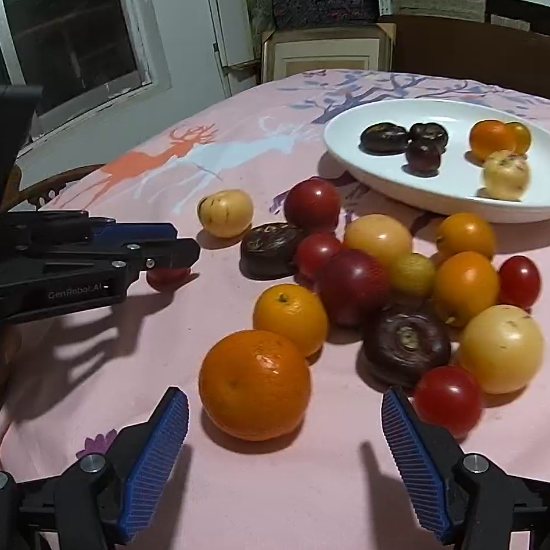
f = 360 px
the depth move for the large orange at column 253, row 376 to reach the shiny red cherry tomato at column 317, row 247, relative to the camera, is farther
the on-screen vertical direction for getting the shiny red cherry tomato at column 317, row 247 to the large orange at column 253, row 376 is down
